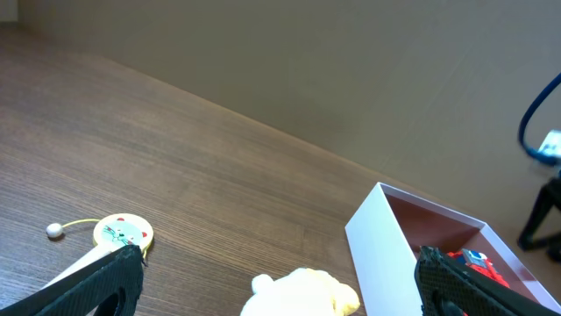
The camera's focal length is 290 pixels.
extra camera distance the surface at (488, 173) compared to the surface at (134, 250) (inches): 22.1
straight-line distance the surface at (488, 173) to the surface at (403, 42) (inches): 14.7
measured distance the surface at (382, 154) to the surface at (134, 250) (inches): 24.4
the surface at (367, 153) vs the surface at (508, 275) closest: surface at (508, 275)
